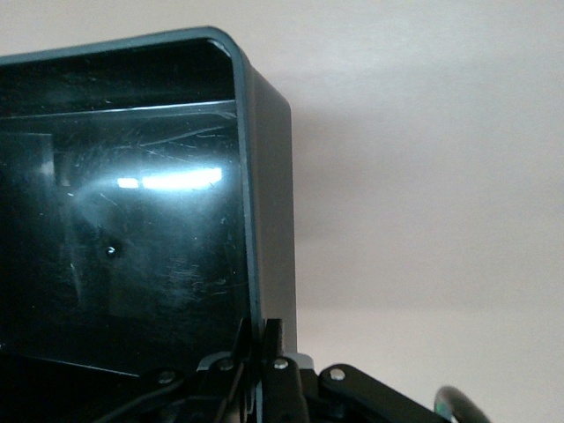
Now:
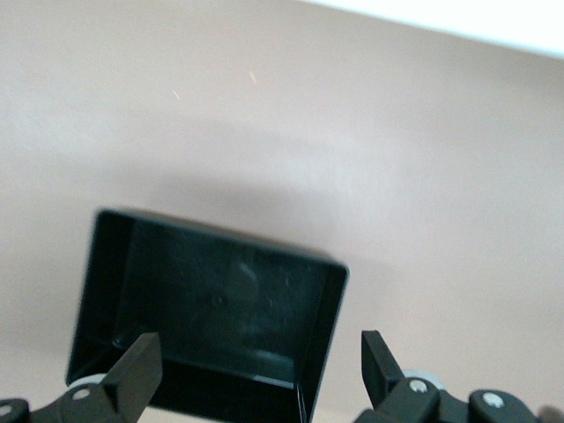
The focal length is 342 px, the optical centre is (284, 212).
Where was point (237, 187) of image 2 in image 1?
hidden
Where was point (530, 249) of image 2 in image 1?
out of view
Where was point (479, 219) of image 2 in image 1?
out of view
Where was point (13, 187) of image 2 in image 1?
out of view
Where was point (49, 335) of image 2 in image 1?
hidden
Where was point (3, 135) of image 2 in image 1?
out of view
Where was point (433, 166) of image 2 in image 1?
out of view
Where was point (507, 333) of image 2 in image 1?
out of view
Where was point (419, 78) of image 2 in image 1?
out of view
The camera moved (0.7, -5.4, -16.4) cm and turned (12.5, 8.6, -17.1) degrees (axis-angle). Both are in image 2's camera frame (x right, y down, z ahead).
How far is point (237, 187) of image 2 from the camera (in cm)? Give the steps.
In image 1: hidden, so can't triangulate
Depth by eye ≈ 51.5 cm
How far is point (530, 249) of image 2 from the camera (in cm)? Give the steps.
In image 1: out of view, so can't triangulate
Depth by eye ≈ 51.8 cm
